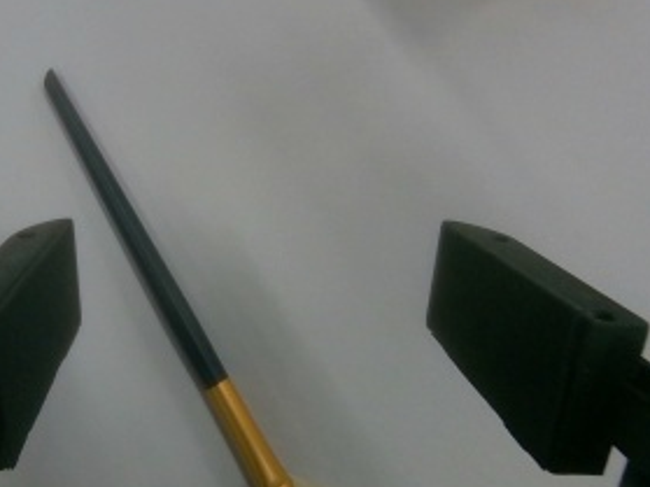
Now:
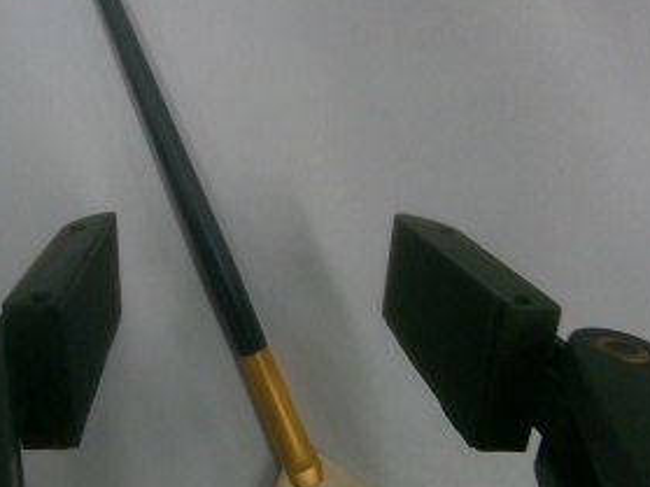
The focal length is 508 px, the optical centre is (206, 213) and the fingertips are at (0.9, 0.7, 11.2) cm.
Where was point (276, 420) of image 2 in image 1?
[245, 446]
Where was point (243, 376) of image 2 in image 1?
[209, 407]
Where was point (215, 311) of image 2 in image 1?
[173, 343]
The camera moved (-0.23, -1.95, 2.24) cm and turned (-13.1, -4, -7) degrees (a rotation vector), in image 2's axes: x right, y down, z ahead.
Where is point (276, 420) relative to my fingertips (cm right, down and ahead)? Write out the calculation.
Same point in image 1: (245, 446)
Lens distortion: small
With the camera's turn undone = (245, 446) rotated by (13.1, 4, 7) degrees = (257, 323)
Shift in y = 323 − 420 = -97 px
Pixels from centre = 323 − 213 = 110 px
Depth = (focal length × move down − pixels from centre × move ahead) / shift = (508 × (-1.95) − 110 × 2.24) / (-97) = (-990.6 − 246.4) / (-97) = -1237 / (-97) = 12.8 cm
Right of the camera = (x − centre x) × depth / focal length = (276 − 206) × 12.8 / 508 = 1.8 cm
Down from the camera = (y − centre y) × depth / focal length = (420 − 213) × 12.8 / 508 = 5.2 cm
Offset = (right, down, depth) − fingertips = (1.8, 5.2, 12.8) − (0.9, 0.7, 11.2) = (0.9, 4.5, 1.6) cm
Would closing now pinch that exact spot? no
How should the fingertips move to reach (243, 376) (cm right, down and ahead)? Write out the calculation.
Same point in image 1: (209, 407)
Lens distortion: small
With the camera's turn undone = (209, 407) rotated by (13.1, 4, 7) degrees = (228, 284)
Shift in y = 284 − 376 = -92 px
Pixels from centre = 284 − 213 = 71 px
Depth = (focal length × move down − pixels from centre × move ahead) / shift = (508 × (-1.95) − 71 × 2.24) / (-92) = (-990.6 − 159.04) / (-92) = -1149.64 / (-92) = 12.5 cm
Right of the camera = (x − centre x) × depth / focal length = (243 − 206) × 12.5 / 508 = 0.9 cm
Down from the camera = (y − centre y) × depth / focal length = (376 − 213) × 12.5 / 508 = 4.0 cm
Offset = (right, down, depth) − fingertips = (0.9, 4.0, 12.5) − (0.9, 0.7, 11.2) = (0.0, 3.3, 1.3) cm
Would closing now pinch that exact spot? no
